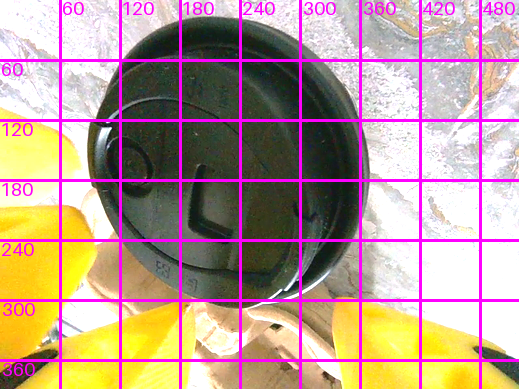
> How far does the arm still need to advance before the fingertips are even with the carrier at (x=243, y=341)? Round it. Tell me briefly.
Looks like 6 centimetres.
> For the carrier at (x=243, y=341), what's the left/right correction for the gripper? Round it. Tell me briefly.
From here, 1 centimetre to the left.
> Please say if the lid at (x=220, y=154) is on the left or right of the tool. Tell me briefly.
Easy: left.
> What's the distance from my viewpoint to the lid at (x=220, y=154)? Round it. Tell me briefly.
7 centimetres from the camera.
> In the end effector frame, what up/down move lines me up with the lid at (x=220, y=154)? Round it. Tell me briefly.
Looks like 5 centimetres up.
